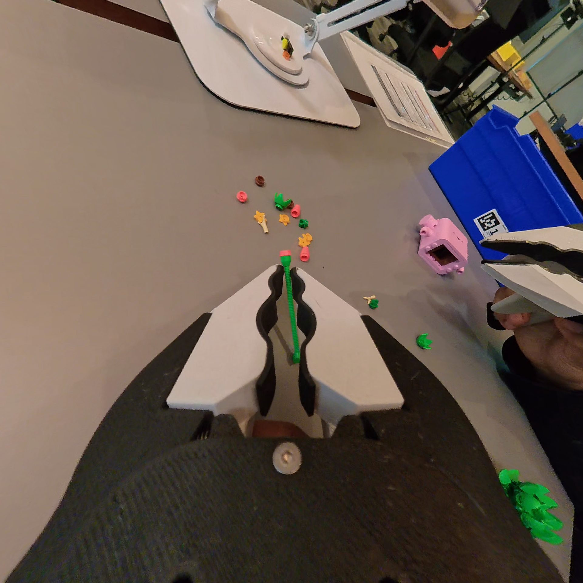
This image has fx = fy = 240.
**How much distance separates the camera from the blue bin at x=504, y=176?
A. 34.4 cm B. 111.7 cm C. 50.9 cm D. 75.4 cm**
A

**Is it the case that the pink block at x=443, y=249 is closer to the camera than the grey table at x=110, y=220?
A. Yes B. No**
B

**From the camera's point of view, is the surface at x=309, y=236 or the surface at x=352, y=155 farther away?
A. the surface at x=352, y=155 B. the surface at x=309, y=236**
A

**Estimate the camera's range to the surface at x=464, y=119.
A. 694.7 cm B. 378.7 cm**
B

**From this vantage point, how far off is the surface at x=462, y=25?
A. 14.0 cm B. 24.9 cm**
B

